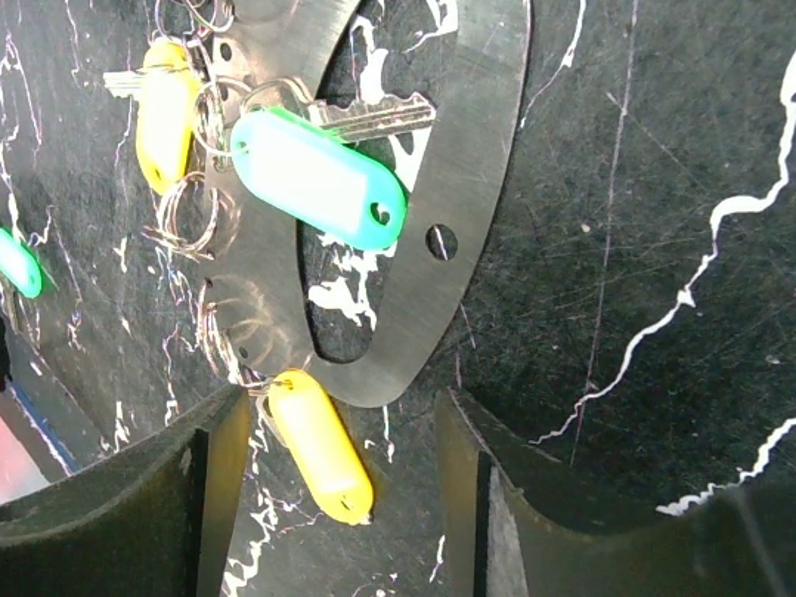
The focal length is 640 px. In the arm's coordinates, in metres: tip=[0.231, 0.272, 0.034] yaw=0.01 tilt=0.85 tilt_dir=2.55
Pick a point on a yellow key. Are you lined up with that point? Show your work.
Yellow key: at (321, 449)
Going straight down, the gripper lands at: (391, 368)
Gap right in the picture ≈ -0.023 m
Gap up in the picture ≈ -0.034 m
Picture right, in the arm's axes = (cos(yaw), sin(yaw)) = (cos(0.01), sin(0.01)) = (1.000, 0.010)
Picture up, in the arm's axes = (-sin(yaw), cos(yaw)) = (-0.010, 1.000)
Move = gap right × picture right + gap up × picture up = -0.023 × (1.000, 0.010) + (-0.034) × (-0.010, 1.000) = (-0.023, -0.034) m
Target = tip + move = (0.231, 0.272) + (-0.023, -0.034) = (0.208, 0.238) m
Distance to move = √((-0.023)² + (-0.034)²) = 0.041 m
Lined up (within 0.02 m)? 0.041 ≥ 0.02, so no
